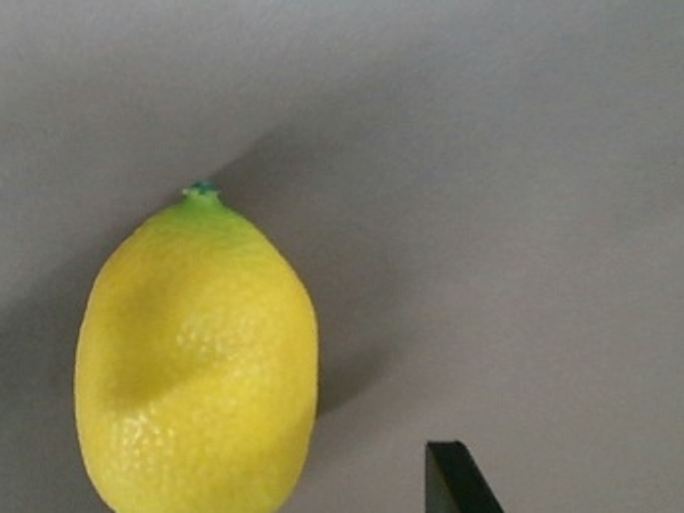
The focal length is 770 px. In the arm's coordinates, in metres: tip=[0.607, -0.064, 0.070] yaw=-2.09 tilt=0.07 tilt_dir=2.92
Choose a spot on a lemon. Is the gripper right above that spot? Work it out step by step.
Lemon: pixel (195, 360)
Going straight down, the gripper lands at: (200, 454)
Error right in the picture ≈ 0.000 m
Error up in the picture ≈ 0.021 m
Picture right, in the arm's axes = (cos(yaw), sin(yaw)) = (cos(-2.09), sin(-2.09)) = (-0.496, -0.868)
Picture up, in the arm's axes = (-sin(yaw), cos(yaw)) = (0.868, -0.496)
Move = error right * picture right + error up * picture up = 0.000 * (-0.496, -0.868) + 0.021 * (0.868, -0.496) = (0.018, -0.010) m
Target = tip + move = (0.607, -0.064) + (0.018, -0.010) = (0.625, -0.074) m
Length of the move = sqrt(0.018^2 + (-0.010)^2) = 0.021 m
Lined up (within 0.02 m)? 0.021 >= 0.02, so no
